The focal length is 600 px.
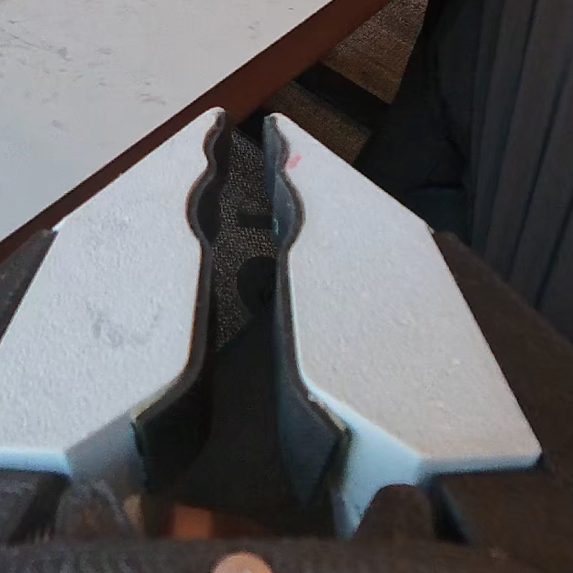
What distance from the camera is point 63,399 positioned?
0.236 feet

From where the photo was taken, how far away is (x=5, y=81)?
6.54 inches

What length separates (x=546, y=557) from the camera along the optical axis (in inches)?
2.49

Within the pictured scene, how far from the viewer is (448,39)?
35.9cm

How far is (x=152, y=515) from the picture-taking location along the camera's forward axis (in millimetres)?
193

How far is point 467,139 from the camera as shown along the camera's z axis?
1.115ft

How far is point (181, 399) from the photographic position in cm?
7.3
